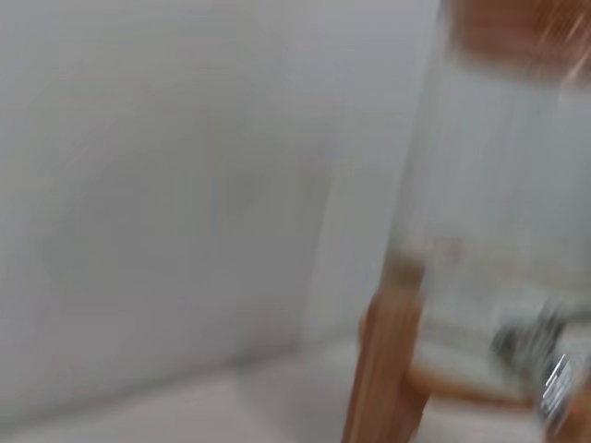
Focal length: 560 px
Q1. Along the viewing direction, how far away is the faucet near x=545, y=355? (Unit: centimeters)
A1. Around 31.2 centimeters

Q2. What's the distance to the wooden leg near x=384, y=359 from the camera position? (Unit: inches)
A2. Around 13.6 inches

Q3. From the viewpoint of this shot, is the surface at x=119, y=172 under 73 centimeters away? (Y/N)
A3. Y

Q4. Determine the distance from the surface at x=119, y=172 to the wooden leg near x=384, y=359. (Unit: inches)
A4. Around 8.8 inches

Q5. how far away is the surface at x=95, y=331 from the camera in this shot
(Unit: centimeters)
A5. Around 42.7 centimeters

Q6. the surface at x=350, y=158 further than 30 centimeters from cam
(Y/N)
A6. Y

